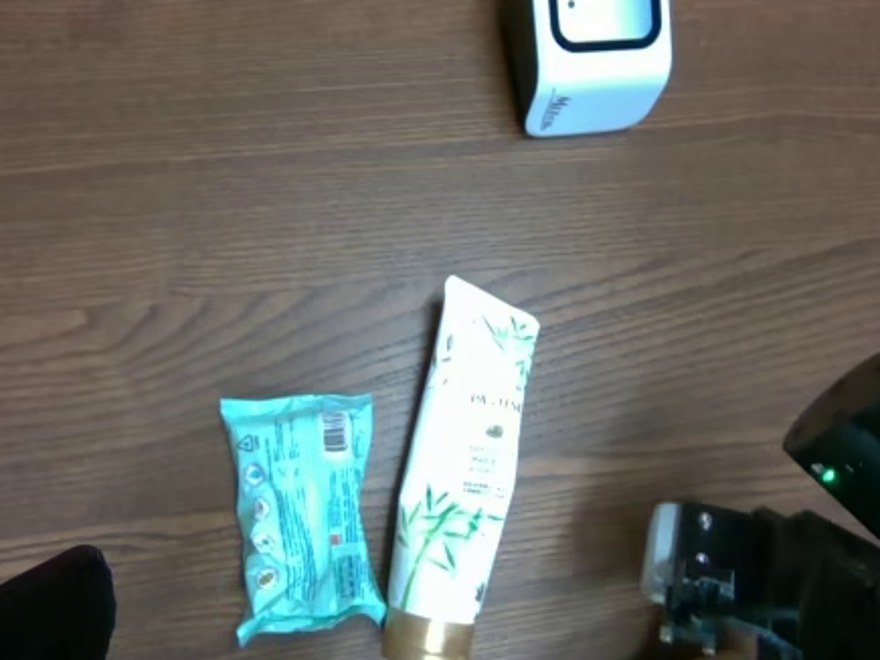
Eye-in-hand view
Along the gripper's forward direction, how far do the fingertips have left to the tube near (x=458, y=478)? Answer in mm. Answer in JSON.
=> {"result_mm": 223}
